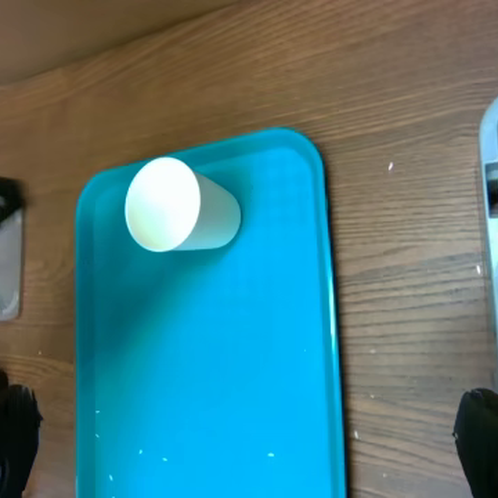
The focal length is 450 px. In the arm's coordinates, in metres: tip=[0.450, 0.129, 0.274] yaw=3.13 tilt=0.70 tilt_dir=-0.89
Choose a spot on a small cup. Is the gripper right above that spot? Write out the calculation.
Small cup: at (181, 209)
Where the gripper would land: (423, 325)
Error right in the image ≈ -0.165 m
Error up in the image ≈ 0.088 m
Image right, in the arm's axes = (cos(yaw), sin(yaw)) = (cos(3.13), sin(3.13)) = (-1.000, 0.012)
Image up, in the arm's axes = (-sin(yaw), cos(yaw)) = (-0.012, -1.000)
Move = error right × image right + error up × image up = -0.165 × (-1.000, 0.012) + 0.088 × (-0.012, -1.000) = (0.164, -0.090) m
New position = tip + move = (0.450, 0.129) + (0.164, -0.090) = (0.614, 0.039) m
Distance to move = √(0.164² + (-0.090)²) = 0.187 m
Lined up (within 0.02 m)? 0.187 ≥ 0.02, so no
